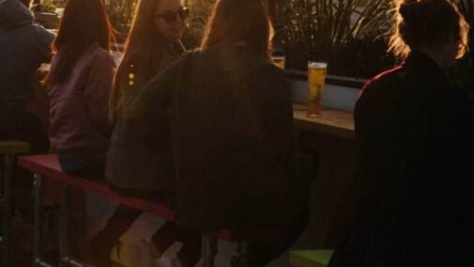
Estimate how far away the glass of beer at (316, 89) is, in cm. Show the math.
Endpoints: (318, 61), (311, 116)
Real size ~ 17.4 cm
Size in pixels = sqrt((318 - 311)**2 + (116 - 61)**2) = 55 px
Focal length ~ 1110 px
Depth = focal length * real size / size in pixels = 1110 * 17.4 / 55 = 351.2 cm
